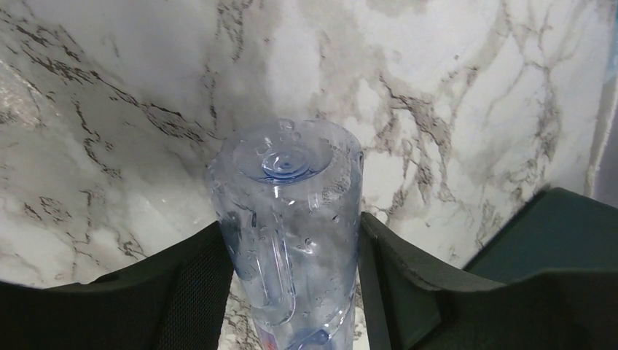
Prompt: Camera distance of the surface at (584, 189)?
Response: 44.4 centimetres

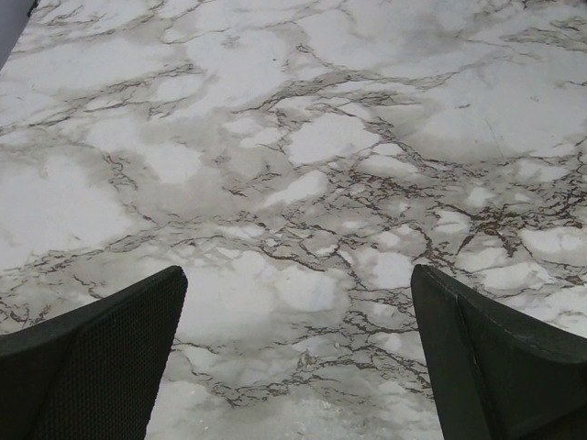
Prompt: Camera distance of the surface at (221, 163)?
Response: 25.7 centimetres

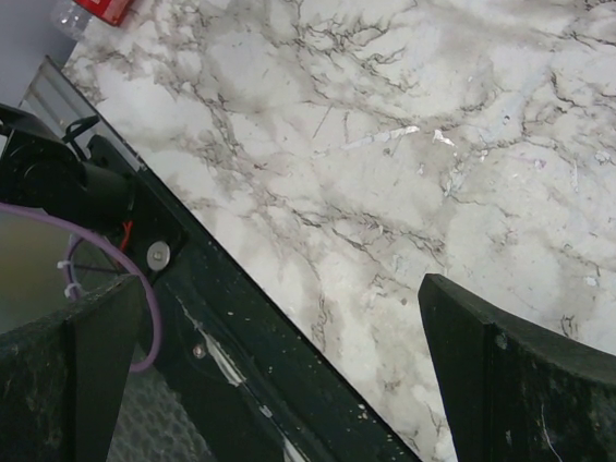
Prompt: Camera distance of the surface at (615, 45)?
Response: 28.4 centimetres

